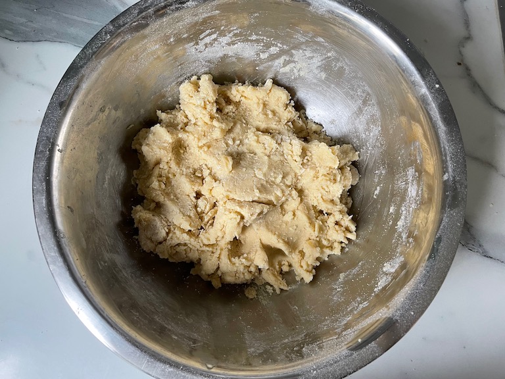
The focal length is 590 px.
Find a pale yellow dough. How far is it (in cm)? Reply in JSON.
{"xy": [242, 185], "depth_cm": 38.3}
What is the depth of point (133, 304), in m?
0.36
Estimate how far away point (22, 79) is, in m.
0.43
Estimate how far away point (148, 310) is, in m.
0.36
